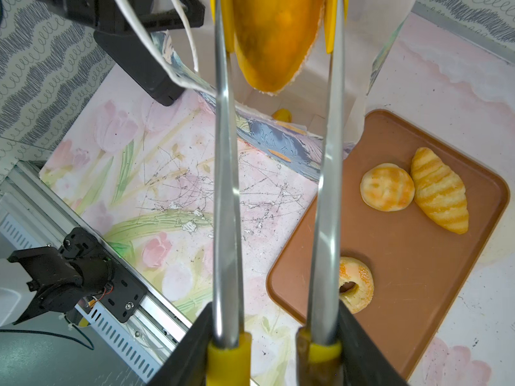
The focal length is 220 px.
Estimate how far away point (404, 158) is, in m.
0.39
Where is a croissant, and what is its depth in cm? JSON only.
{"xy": [441, 190], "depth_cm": 33.6}
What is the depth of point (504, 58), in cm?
39.8
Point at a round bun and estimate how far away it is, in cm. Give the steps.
Position in the image: (387, 187)
Opposite edges: (387, 163), (387, 211)
Apparent span = 211 - 163 = 48 px
True span ~ 7.5 cm
Distance = focal length * true span / apparent span = 220 * 7.5 / 48 = 34.4 cm
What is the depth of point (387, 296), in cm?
36.7
